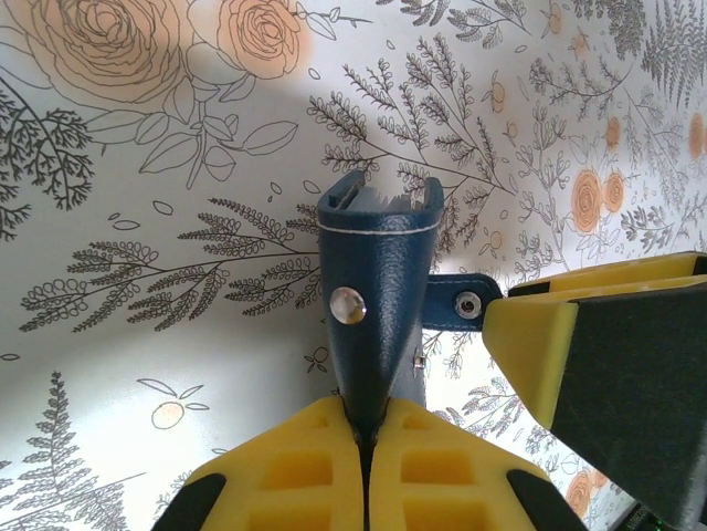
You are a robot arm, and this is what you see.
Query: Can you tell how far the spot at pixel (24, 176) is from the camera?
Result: Roughly 10cm
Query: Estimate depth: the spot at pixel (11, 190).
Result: Roughly 10cm
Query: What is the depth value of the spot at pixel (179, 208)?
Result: Roughly 12cm
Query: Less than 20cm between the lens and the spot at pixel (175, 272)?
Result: Yes
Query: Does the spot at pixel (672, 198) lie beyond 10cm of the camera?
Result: Yes
